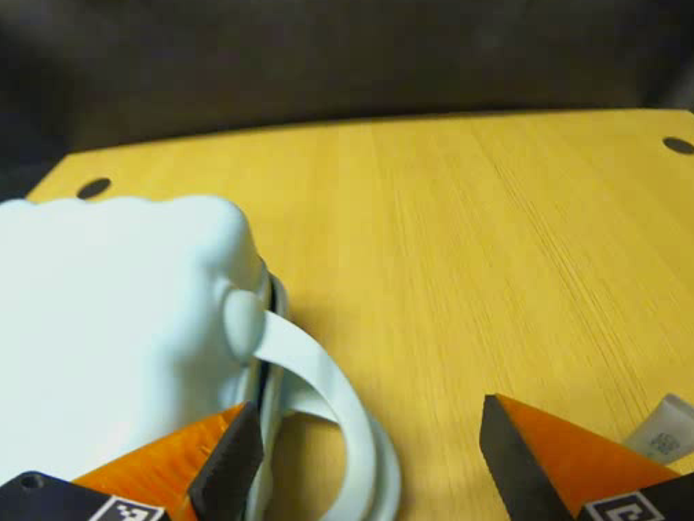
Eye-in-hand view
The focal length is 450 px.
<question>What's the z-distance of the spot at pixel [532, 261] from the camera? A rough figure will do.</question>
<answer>It's 37 cm away.</answer>
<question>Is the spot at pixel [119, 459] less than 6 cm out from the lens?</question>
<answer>No</answer>
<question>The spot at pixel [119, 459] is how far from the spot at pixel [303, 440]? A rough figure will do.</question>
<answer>About 18 cm, straight-line.</answer>
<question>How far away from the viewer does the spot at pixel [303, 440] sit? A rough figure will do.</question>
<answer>It's roughly 26 cm from the lens.</answer>
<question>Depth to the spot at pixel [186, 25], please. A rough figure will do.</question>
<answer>Looks like 47 cm.</answer>
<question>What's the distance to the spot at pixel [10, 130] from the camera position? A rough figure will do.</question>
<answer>The depth is 57 cm.</answer>
